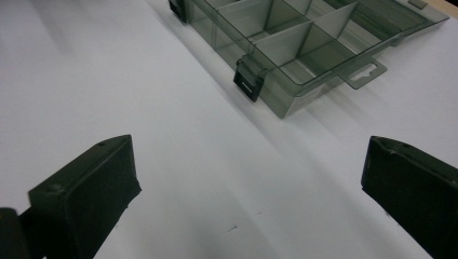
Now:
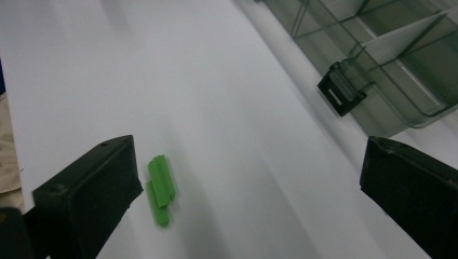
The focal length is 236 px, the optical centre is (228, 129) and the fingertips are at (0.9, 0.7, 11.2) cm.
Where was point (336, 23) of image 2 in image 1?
[236, 31]
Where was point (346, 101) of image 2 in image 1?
[253, 88]
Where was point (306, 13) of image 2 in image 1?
[217, 27]
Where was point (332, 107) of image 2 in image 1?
[246, 95]
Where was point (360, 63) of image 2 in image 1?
[254, 56]
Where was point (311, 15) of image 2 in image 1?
[220, 28]
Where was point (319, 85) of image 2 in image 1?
[234, 80]
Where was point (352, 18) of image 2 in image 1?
[261, 33]
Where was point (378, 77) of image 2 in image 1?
[267, 64]
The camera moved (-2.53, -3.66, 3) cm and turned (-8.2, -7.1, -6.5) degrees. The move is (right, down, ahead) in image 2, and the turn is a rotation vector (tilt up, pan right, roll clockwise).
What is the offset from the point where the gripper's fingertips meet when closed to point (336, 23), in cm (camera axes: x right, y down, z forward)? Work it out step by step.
Same point in image 1: (236, 31)
Lens distortion: small
With the camera's turn undone = (236, 31) rotated by (8.2, 7.1, 6.5) degrees = (281, -10)
Disparity in x = 281 - 336 = -55 px
Pixels from centre = 281 - 228 = 53 px
Depth = (focal length * move right - pixels from centre * move ahead) / disparity = (236 * (-2.53) - 53 * 3) / (-55) = (-597.08 - 159) / (-55) = -756.08 / (-55) = 13.7 cm
Right of the camera = (x - centre x) * depth / focal length = (336 - 228) * 13.7 / 236 = 6.3 cm
Down from the camera = (y - centre y) * depth / focal length = (23 - 129) * 13.7 / 236 = -6.2 cm
Offset = (right, down, depth) - fingertips = (6.3, -6.2, 13.7) - (0.9, 0.7, 11.2) = (5.4, -6.9, 2.5) cm
Between the fingers? no
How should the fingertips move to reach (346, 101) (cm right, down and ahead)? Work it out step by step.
Same point in image 1: (253, 88)
Lens distortion: small
With the camera's turn undone = (253, 88) rotated by (8.2, 7.1, 6.5) degrees = (291, 56)
Disparity in x = 291 - 346 = -55 px
Pixels from centre = 291 - 228 = 63 px
Depth = (focal length * move right - pixels from centre * move ahead) / disparity = (236 * (-2.53) - 63 * 3) / (-55) = (-597.08 - 189) / (-55) = -786.08 / (-55) = 14.3 cm
Right of the camera = (x - centre x) * depth / focal length = (346 - 228) * 14.3 / 236 = 7.2 cm
Down from the camera = (y - centre y) * depth / focal length = (101 - 129) * 14.3 / 236 = -1.7 cm
Offset = (right, down, depth) - fingertips = (7.2, -1.7, 14.3) - (0.9, 0.7, 11.2) = (6.3, -2.4, 3.1) cm
Between the fingers? no
